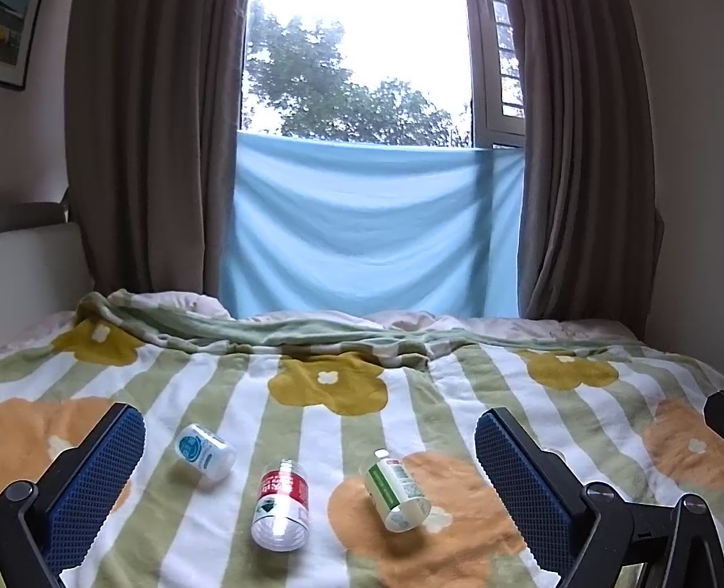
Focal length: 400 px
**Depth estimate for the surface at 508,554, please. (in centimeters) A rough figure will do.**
39

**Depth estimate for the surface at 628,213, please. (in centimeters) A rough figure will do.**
124

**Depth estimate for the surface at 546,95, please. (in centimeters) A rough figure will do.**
113

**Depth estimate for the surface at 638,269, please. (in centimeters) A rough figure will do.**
126

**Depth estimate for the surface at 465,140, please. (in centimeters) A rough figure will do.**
137

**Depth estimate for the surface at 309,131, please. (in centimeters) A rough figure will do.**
131

